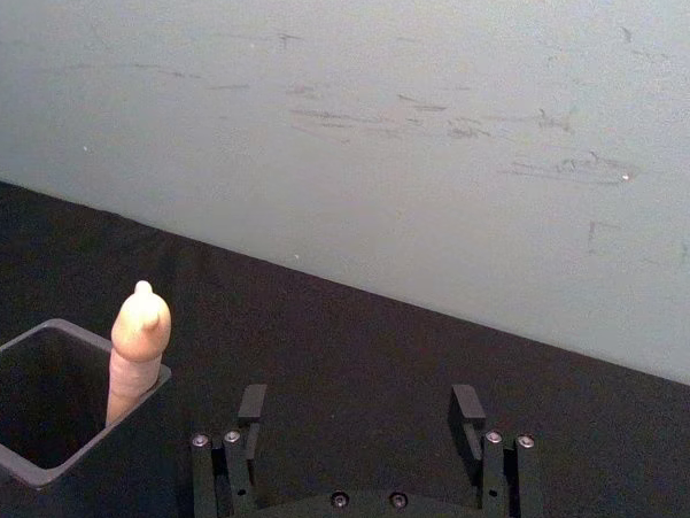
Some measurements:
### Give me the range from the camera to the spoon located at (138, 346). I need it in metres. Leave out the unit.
0.133

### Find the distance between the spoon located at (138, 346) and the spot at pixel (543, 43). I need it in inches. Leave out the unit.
12.5

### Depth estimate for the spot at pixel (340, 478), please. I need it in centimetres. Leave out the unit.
28.4

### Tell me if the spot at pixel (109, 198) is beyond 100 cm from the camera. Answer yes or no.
No.

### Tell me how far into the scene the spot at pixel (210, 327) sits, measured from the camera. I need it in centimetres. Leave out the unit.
38.0

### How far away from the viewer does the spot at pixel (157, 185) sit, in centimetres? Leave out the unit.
50.6

